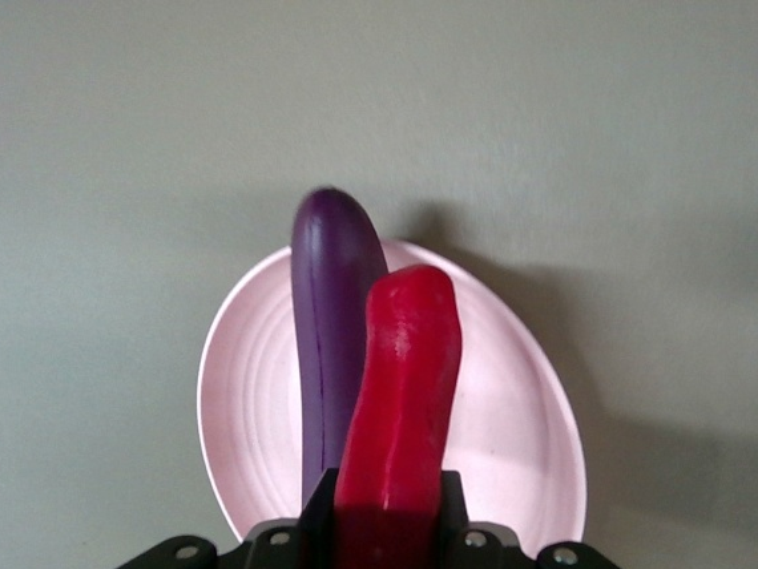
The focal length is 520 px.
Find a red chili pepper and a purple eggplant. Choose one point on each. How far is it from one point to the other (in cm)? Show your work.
Red chili pepper: pixel (387, 488), depth ≈ 12.7 cm
Purple eggplant: pixel (337, 253), depth ≈ 18.1 cm
Gap across the image ≈ 6.9 cm
Depth gap = 18.1 - 12.7 = 5.4 cm
Total distance = √(gap across the image² + depth gap²) = √(6.9² + 5.4²) = 8.8 cm
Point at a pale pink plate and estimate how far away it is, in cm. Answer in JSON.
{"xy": [515, 446], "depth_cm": 21.9}
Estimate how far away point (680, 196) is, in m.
0.186
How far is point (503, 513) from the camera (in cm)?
22.8
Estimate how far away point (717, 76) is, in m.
0.175
